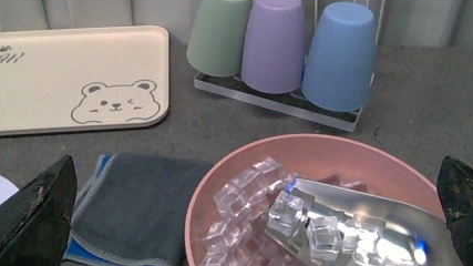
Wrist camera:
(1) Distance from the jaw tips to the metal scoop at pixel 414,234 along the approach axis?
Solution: Still 13.2 cm.
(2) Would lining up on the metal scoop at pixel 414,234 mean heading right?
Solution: Yes
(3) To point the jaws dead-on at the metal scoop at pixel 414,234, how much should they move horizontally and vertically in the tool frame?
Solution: Go 13.3 cm right and 18.4 cm down.
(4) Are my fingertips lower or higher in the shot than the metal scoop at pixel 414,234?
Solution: The fingertips are higher in the shot.
